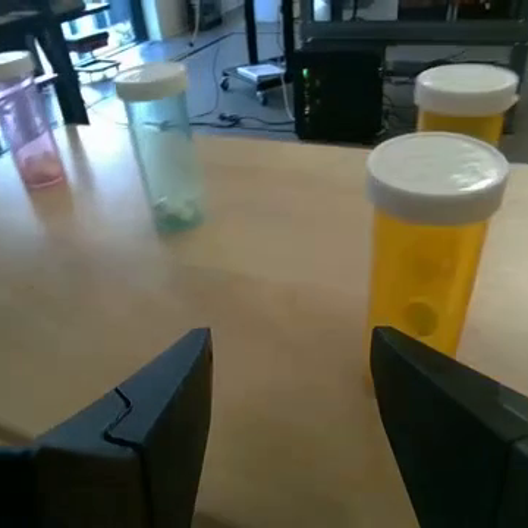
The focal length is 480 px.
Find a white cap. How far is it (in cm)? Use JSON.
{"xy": [439, 170], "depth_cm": 9.1}
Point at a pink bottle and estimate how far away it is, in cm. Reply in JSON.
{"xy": [2, 71], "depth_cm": 21.2}
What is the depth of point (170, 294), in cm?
16.9
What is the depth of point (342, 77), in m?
2.48
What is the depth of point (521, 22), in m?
2.42
